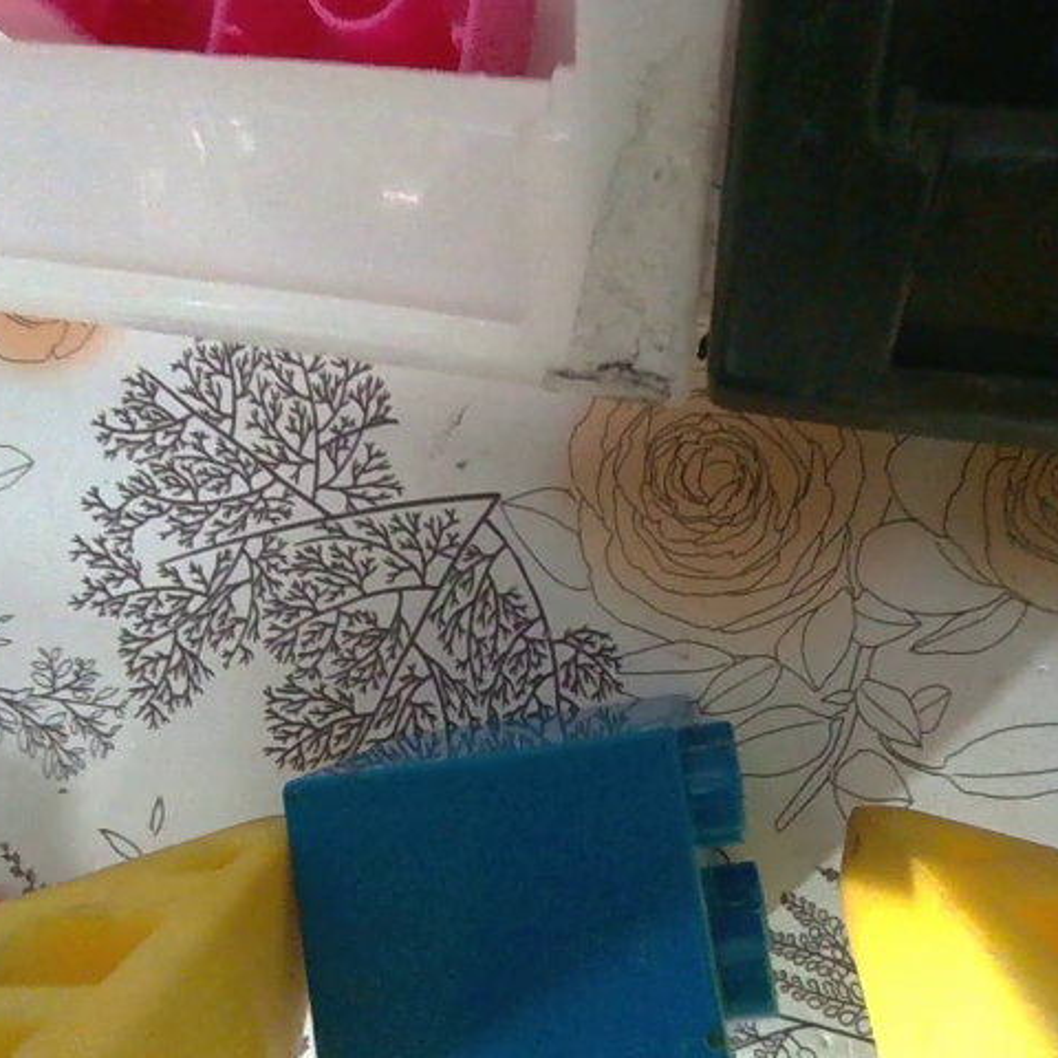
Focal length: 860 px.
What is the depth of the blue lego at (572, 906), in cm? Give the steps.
Physical span ≈ 4.3 cm
Edges: (305, 942), (759, 882)
Span in the image = √((759 - 305)² + (942 - 882)²) = 458 px
Distance from the camera = focal length · physical span / span in the image = 860 · 4.3 / 458 = 8.1 cm
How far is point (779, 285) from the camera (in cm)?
7.0
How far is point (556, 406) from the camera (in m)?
0.113
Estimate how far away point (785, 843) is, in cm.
10.4
